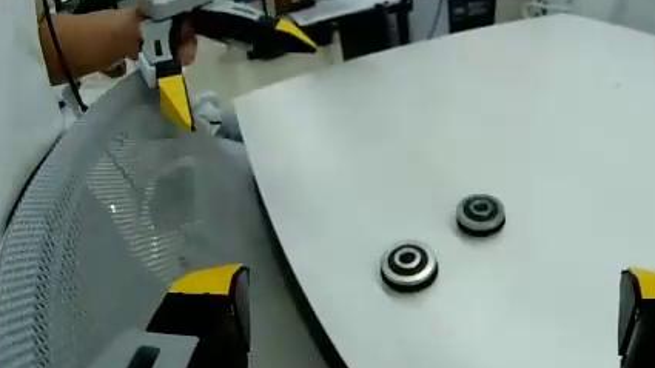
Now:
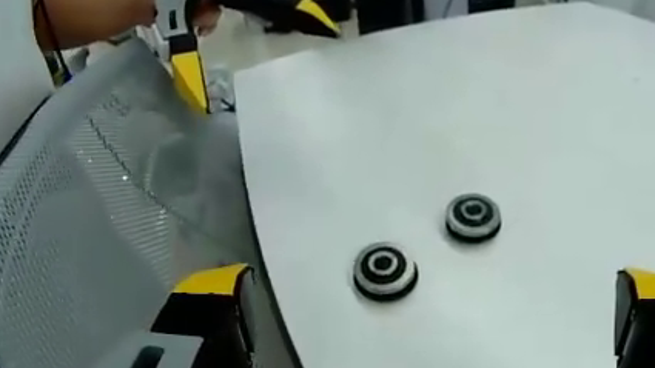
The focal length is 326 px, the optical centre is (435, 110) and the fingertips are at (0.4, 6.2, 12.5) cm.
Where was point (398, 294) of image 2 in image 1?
[421, 286]
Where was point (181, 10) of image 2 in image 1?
[165, 38]
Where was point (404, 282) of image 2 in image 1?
[427, 274]
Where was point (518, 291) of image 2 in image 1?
[528, 277]
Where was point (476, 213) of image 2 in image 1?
[484, 210]
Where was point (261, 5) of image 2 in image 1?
[240, 30]
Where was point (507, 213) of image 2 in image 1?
[511, 209]
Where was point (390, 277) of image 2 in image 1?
[414, 270]
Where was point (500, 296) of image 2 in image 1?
[512, 282]
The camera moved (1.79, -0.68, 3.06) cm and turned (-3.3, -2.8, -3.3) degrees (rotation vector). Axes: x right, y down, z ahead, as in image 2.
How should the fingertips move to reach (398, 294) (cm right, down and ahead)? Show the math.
Same point in image 1: (421, 286)
Lens distortion: too large to triangulate
Depth by eye ≈ 18.8 cm
Right of the camera ≈ -2.4 cm
Down from the camera ≈ 12.1 cm
Offset = (right, down, depth) - fingertips = (-2.4, 12.1, 18.8) - (0.4, 6.2, 12.5) = (-2.8, 5.9, 6.3) cm
If I closed now, would that point be between the fingertips? no
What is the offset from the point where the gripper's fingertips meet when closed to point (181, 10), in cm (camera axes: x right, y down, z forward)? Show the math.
Same point in image 1: (165, 38)
Lens distortion: too large to triangulate
Depth by eye ≈ 19.1 cm
Right of the camera ≈ -20.2 cm
Down from the camera ≈ -8.0 cm
Offset = (right, down, depth) - fingertips = (-20.2, -8.0, 19.1) - (0.4, 6.2, 12.5) = (-20.6, -14.2, 6.6) cm
If I closed now, would that point be between the fingertips? no
